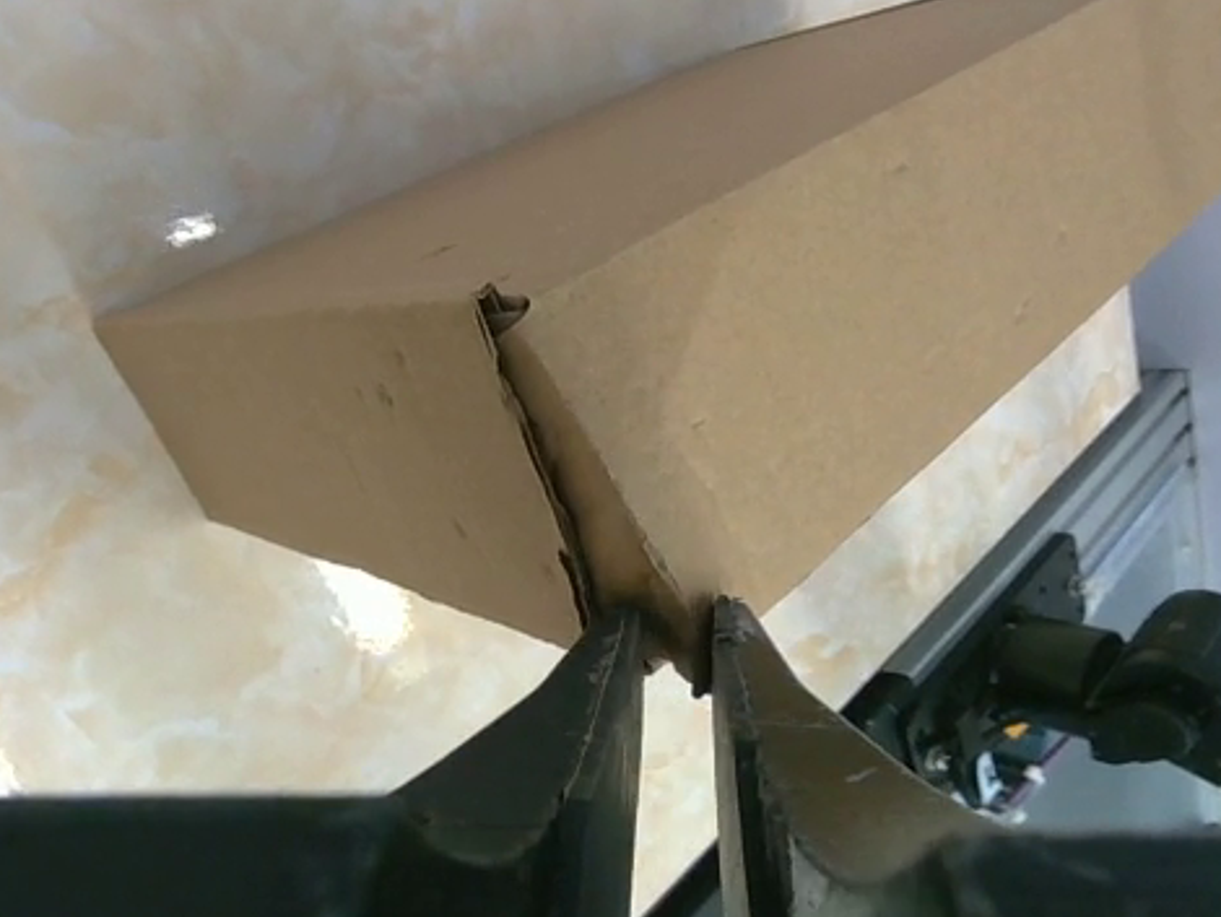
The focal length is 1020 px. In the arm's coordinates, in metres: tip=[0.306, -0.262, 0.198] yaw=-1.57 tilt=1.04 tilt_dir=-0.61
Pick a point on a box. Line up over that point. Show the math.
Box: at (632, 359)
Spot straight below the gripper: (671, 628)
Error right in the image ≈ -0.011 m
Error up in the image ≈ 0.039 m
Image right, in the arm's axes = (cos(yaw), sin(yaw)) = (cos(-1.57), sin(-1.57)) = (0.001, -1.000)
Image up, in the arm's axes = (-sin(yaw), cos(yaw)) = (1.000, 0.001)
Move = error right * image right + error up * image up = -0.011 * (0.001, -1.000) + 0.039 * (1.000, 0.001) = (0.039, 0.011) m
New position = tip + move = (0.306, -0.262) + (0.039, 0.011) = (0.345, -0.251) m
Length of the move = sqrt(0.039^2 + 0.011^2) = 0.041 m
Lined up to begin with (within 0.02 m)? 0.041 >= 0.02, so no
